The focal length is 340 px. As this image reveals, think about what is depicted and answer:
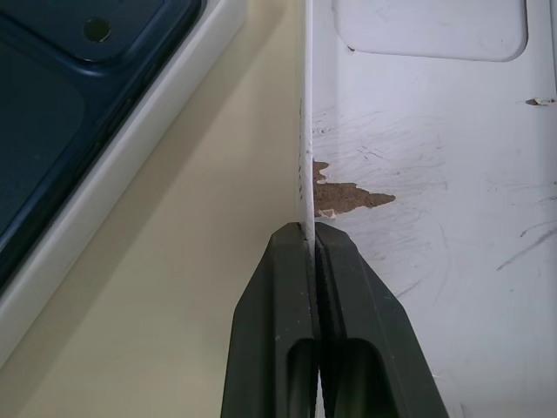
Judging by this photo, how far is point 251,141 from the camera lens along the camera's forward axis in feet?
0.384

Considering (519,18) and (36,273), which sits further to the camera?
(519,18)

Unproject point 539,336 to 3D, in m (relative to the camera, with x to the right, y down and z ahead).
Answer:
(0.085, 0.041, 0.109)

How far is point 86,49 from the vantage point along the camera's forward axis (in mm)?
88

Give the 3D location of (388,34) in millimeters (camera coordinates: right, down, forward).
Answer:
(39, -59, 116)

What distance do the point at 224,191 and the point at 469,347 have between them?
9.2cm

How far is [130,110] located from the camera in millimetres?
92

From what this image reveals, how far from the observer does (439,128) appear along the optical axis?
4.55 inches

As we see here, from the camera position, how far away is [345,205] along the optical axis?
107mm

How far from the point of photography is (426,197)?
11.1cm

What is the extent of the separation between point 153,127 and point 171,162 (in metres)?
0.015

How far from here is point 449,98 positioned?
0.386 ft

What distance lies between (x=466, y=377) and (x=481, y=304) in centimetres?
2.3

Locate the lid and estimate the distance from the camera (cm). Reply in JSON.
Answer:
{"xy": [418, 131], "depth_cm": 11.5}

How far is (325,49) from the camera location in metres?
0.113

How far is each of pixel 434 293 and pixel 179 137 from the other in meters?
0.097
